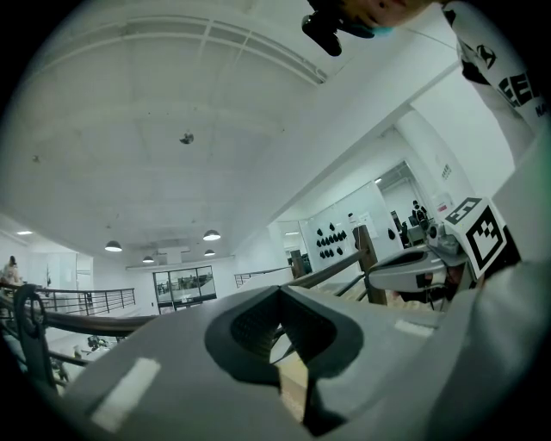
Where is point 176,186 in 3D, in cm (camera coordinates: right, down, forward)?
(-256.2, -91.9, 275.4)

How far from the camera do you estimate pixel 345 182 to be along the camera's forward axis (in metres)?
3.273

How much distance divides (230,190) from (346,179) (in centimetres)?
331.7

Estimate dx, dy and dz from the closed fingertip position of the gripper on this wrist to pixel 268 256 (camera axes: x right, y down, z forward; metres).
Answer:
(-0.263, 0.935, 3.610)

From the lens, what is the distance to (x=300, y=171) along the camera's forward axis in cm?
204.3

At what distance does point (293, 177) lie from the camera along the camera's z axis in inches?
86.02

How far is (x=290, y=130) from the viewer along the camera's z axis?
213.4 cm

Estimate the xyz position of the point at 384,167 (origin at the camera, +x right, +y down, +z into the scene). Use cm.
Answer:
(253.3, -130.0, 241.0)

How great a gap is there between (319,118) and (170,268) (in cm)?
722.3

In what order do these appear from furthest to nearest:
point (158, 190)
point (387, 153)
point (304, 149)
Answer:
point (158, 190) > point (387, 153) > point (304, 149)

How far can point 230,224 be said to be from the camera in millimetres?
5101

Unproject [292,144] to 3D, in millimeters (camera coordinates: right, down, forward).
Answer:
(278, -1418, 2132)

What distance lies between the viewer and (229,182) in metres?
3.332

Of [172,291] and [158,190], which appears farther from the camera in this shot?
[172,291]

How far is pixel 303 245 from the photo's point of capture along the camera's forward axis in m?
4.482

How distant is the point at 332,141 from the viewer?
148.7 centimetres

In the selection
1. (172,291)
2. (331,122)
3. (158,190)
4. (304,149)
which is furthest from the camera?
(172,291)

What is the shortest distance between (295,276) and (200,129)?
3.335 metres

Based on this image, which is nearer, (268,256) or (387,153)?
(387,153)

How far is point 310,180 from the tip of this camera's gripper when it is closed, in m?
1.961

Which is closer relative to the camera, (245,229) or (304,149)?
(304,149)

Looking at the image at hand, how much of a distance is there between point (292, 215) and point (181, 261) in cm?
496.4

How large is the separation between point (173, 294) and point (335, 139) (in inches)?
292.47

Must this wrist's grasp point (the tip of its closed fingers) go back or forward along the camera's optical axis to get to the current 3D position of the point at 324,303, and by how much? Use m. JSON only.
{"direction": "back", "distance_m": 0.041}

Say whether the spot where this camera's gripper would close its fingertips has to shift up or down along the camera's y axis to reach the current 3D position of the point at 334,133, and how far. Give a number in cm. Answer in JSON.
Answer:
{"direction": "up", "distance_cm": 123.3}

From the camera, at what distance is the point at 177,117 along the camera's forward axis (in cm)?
149.0

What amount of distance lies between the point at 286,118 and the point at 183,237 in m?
5.455
